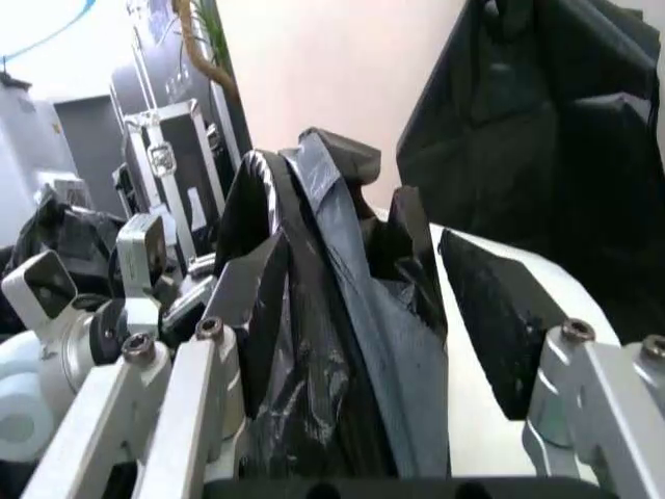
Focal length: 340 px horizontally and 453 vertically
The distance between the lens and point <464, 90> is forty-one centimetres.
Of point <144, 285> and point <478, 96>, the one nearer the lens is point <144, 285>.
Seen from the camera, point <140, 258> lies at a depth of thirty centimetres.
From the lens, point <456, 122> is about forty-two centimetres away.
As the crow flies, point <405, 153> to point <140, 258> is thirty-two centimetres.
Seen from the camera, point <405, 153> lies at a depth of forty-five centimetres.
